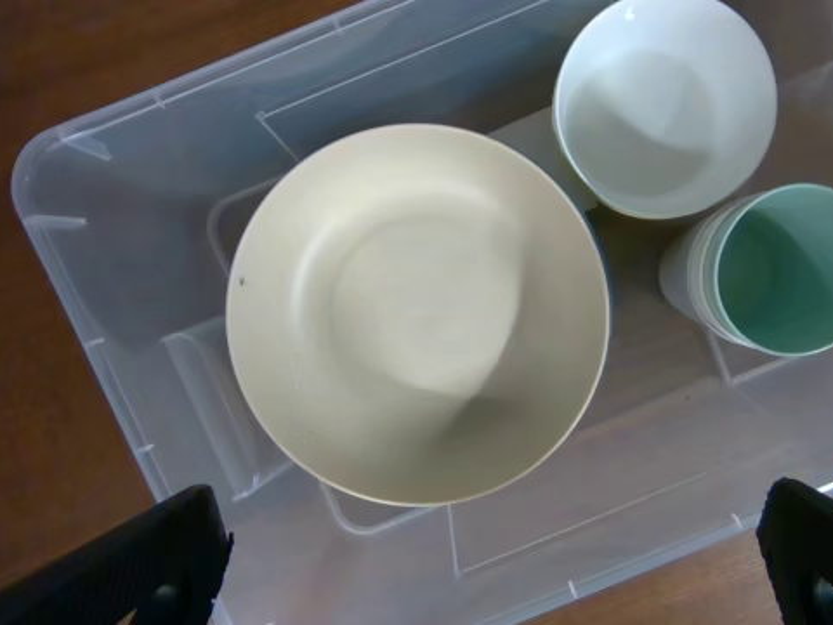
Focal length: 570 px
Gust hitting the container @ (x=715, y=417) on its outward-facing side: would it move left or right in the photo?
Answer:
left
Would the container @ (x=715, y=417) get closer to the centre if the camera's view shifted left?
Answer:
no
